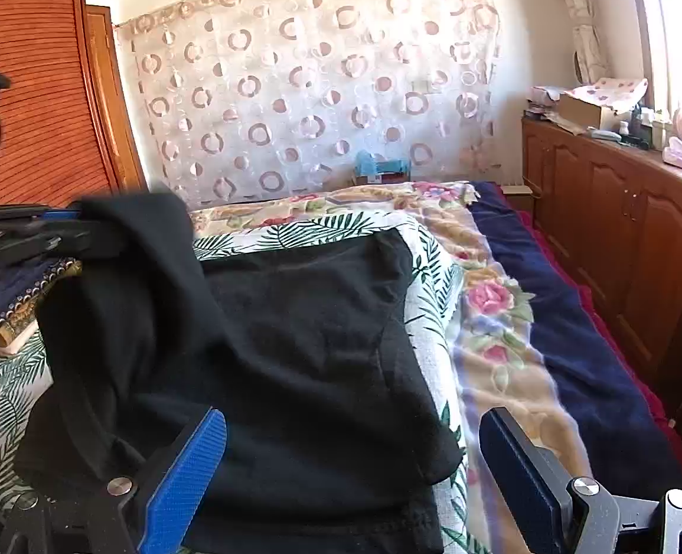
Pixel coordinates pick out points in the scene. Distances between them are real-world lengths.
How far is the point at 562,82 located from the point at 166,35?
2.361m

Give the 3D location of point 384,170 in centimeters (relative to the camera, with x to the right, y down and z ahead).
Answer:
(23.7, -58.8, 203.6)

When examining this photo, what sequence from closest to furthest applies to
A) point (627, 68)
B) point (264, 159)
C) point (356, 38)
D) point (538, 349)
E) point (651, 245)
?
1. point (538, 349)
2. point (651, 245)
3. point (627, 68)
4. point (356, 38)
5. point (264, 159)

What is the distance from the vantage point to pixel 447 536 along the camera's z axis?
0.147 metres

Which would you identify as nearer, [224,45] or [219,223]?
[219,223]

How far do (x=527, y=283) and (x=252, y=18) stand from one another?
6.647 feet

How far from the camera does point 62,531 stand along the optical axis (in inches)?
1.97

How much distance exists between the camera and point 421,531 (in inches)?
5.79

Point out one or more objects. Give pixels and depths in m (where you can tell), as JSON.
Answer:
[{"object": "louvred wooden wardrobe", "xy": [31, 107]}, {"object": "navy blanket", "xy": [550, 313], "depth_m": 0.642}, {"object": "leaf-print bed cover", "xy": [431, 289]}, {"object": "black garment", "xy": [309, 359]}]

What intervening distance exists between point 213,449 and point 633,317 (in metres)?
1.471

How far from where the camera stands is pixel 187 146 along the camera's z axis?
7.132 feet

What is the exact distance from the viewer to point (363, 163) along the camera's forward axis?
2.093 meters

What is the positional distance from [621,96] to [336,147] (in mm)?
1562

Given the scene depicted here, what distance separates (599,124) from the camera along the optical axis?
124.0 cm

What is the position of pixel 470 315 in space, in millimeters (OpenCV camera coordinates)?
(240, 69, 675)

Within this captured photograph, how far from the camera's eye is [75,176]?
1105mm

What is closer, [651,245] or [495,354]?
[495,354]

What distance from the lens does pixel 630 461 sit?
0.337m
